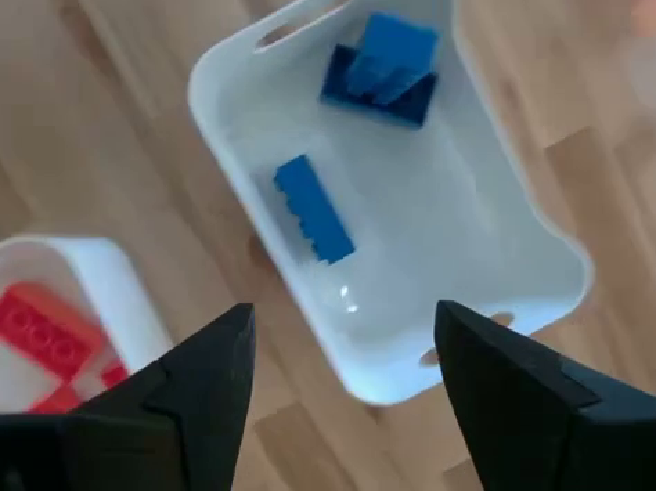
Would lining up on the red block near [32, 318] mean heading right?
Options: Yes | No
No
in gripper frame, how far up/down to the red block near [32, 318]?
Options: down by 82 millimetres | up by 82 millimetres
down by 82 millimetres
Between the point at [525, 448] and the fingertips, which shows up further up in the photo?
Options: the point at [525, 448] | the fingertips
the fingertips
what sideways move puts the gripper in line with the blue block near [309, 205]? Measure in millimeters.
Left by 8 millimetres.
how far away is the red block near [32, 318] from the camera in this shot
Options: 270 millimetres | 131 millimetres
270 millimetres
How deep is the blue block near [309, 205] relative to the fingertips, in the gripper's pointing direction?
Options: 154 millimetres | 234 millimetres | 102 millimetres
154 millimetres
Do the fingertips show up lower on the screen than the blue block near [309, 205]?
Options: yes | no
yes
